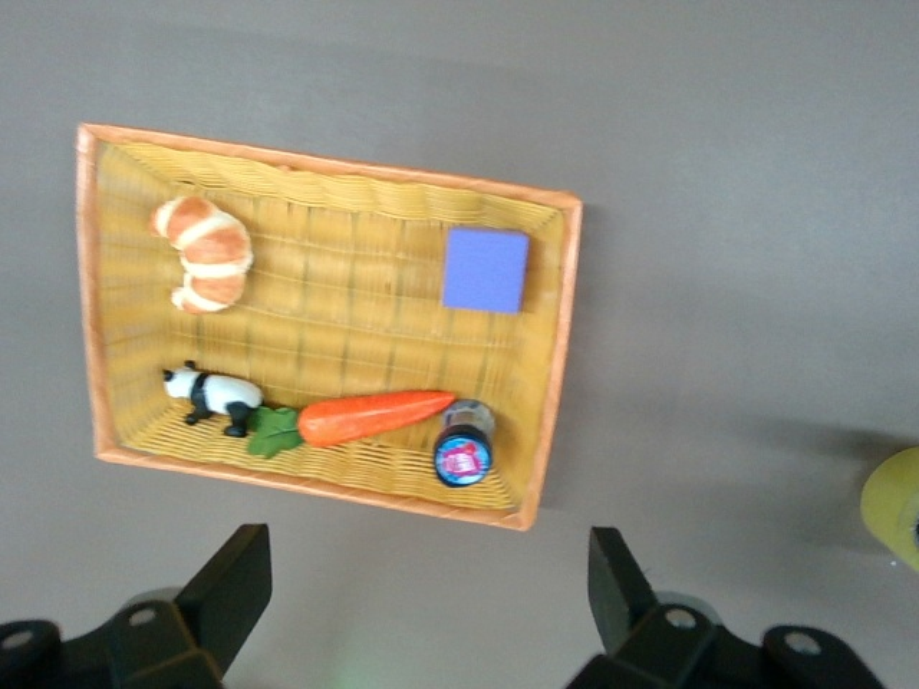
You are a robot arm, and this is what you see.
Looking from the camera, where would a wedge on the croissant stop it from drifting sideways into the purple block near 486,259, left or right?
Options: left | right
right
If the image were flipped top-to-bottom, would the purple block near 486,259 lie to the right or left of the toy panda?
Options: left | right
right
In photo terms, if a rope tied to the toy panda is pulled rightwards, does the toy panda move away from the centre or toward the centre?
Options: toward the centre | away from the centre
toward the centre
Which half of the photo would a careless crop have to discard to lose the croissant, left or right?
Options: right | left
left
